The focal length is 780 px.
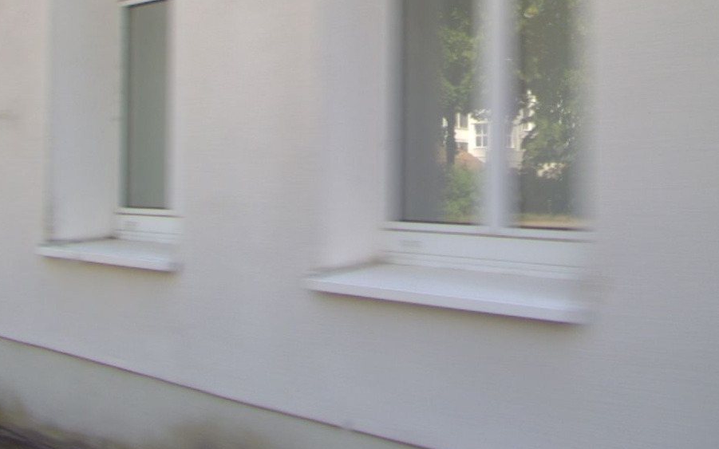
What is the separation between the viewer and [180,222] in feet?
14.3

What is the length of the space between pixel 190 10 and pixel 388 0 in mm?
1343

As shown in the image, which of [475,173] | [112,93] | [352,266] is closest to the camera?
[352,266]

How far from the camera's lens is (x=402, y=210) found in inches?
134

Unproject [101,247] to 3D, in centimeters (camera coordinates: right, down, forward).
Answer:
(-144, 12, 470)

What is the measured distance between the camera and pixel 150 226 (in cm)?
458

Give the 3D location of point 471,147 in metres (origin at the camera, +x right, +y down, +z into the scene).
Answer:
(0.54, -0.35, 3.69)

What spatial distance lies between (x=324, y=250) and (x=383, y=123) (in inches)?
24.3

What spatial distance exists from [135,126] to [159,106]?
0.91 ft

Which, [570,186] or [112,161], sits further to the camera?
[112,161]

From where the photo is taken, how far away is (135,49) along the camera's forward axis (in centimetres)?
471

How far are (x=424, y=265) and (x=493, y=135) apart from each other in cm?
61

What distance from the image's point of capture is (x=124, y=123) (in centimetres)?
472

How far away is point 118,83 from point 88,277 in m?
1.19

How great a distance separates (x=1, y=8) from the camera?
4753 mm

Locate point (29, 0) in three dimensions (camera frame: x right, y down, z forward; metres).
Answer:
(-1.82, -1.21, 4.56)

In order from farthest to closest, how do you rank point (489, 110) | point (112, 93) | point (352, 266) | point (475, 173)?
1. point (112, 93)
2. point (475, 173)
3. point (352, 266)
4. point (489, 110)

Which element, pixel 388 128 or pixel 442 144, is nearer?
pixel 388 128

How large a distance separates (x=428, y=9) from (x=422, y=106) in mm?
461

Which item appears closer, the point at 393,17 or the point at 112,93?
the point at 393,17

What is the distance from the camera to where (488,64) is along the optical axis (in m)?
3.01

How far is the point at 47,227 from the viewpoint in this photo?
14.7ft

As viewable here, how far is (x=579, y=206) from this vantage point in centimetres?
332
